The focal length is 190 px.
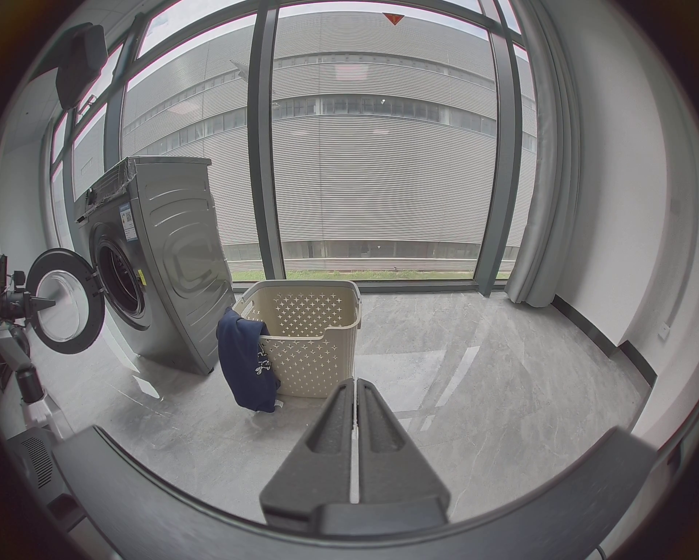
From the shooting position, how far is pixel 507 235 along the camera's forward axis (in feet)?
3.288

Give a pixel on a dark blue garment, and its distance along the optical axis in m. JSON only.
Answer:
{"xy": [244, 360], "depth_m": 0.425}

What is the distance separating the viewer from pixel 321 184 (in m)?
1.040

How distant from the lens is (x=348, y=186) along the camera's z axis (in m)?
1.050

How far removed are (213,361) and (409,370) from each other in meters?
0.839

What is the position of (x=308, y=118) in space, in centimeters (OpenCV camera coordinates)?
(-23.2, -91.3, 85.6)

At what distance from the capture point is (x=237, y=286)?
129.7cm

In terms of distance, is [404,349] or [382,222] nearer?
[404,349]

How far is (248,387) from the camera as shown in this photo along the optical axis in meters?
0.462

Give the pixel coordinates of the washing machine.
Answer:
(174,248)

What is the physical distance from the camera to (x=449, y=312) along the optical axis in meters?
1.059

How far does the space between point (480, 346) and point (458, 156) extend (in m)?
1.114

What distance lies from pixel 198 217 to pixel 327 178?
72.3cm

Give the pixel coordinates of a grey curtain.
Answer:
(543, 181)

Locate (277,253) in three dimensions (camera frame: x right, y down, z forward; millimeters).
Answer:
(-453, -165, 1146)

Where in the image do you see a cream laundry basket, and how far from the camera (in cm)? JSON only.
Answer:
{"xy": [342, 305], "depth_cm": 69.2}

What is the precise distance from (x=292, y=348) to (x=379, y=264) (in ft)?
3.044

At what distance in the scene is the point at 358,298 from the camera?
0.565 meters

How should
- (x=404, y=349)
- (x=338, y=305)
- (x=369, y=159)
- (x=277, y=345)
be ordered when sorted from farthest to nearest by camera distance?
(x=369, y=159) → (x=404, y=349) → (x=338, y=305) → (x=277, y=345)

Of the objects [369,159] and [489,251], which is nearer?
[369,159]

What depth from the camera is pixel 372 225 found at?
1.160 metres
